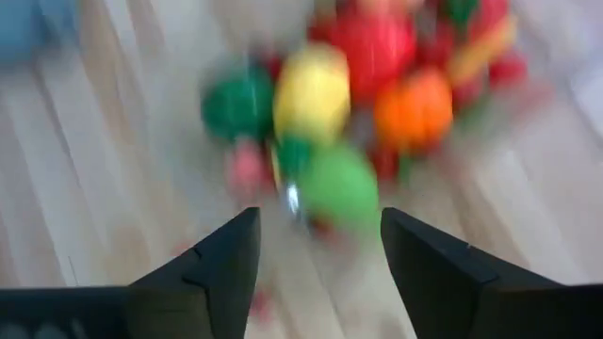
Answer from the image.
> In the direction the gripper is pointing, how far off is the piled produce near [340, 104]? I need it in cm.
9.2 centimeters.
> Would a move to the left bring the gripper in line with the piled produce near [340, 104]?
No.
